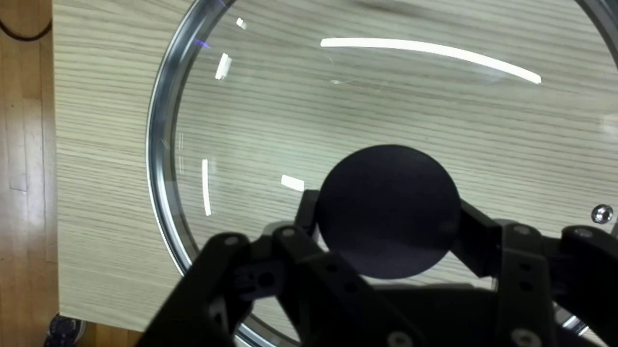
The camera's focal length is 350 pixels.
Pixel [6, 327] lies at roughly 50.8in from the camera.
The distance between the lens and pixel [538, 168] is 10.3in.
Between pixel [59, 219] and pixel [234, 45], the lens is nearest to pixel [234, 45].
